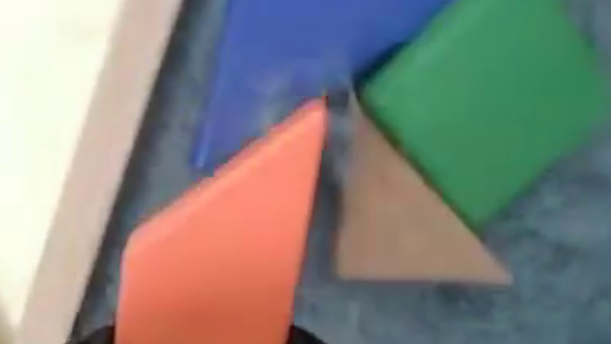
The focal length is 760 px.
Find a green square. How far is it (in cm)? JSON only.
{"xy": [482, 80], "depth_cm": 13.5}
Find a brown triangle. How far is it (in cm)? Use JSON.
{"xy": [408, 221], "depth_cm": 14.3}
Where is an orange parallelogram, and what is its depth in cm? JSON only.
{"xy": [209, 284], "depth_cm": 11.9}
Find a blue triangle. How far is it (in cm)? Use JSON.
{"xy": [322, 10], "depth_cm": 13.4}
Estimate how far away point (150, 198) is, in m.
0.148
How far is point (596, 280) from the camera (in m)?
0.155
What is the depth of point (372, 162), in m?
0.141
